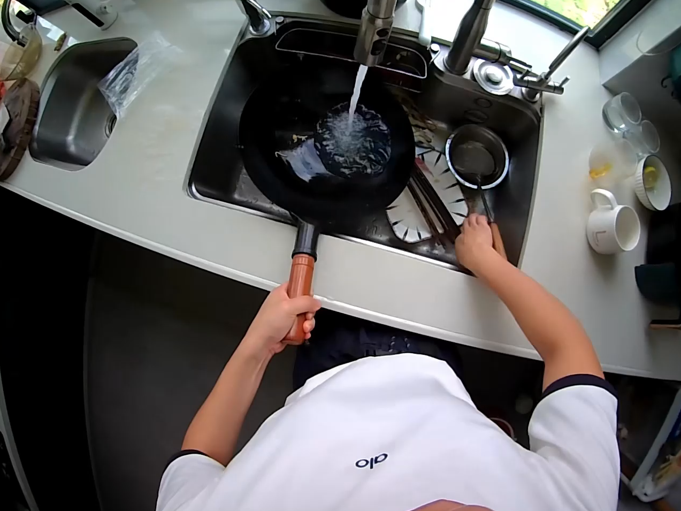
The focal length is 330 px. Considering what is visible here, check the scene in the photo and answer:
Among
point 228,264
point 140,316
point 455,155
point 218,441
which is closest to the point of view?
point 218,441

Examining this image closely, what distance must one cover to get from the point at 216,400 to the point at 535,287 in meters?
0.460

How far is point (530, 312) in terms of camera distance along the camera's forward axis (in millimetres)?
382

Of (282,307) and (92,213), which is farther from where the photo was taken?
(92,213)

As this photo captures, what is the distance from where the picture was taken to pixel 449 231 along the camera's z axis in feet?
2.266

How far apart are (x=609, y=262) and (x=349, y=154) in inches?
22.88

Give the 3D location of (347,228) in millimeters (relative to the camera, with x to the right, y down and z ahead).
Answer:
(14, -58, 702)

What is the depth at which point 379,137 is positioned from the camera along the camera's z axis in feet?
2.025

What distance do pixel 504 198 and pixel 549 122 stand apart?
21.7 cm

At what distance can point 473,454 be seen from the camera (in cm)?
20.7

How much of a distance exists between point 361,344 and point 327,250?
159 millimetres

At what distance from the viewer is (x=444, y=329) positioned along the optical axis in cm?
53.3

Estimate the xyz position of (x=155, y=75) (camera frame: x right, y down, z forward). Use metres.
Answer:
(-0.378, -0.367, 0.522)

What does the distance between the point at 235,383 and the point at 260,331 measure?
0.080 metres

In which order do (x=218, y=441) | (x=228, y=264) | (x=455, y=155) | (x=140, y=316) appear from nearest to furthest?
(x=218, y=441) → (x=228, y=264) → (x=455, y=155) → (x=140, y=316)

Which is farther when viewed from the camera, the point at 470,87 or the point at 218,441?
the point at 470,87

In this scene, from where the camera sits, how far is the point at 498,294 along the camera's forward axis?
43.9cm

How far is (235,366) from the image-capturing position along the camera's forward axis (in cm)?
39.9

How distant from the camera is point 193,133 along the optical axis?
0.542 meters

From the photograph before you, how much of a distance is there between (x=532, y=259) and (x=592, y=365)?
276 millimetres

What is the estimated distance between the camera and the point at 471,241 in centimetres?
52.2

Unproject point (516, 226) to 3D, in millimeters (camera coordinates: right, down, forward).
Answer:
(356, -55, 596)

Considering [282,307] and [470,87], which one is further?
[470,87]
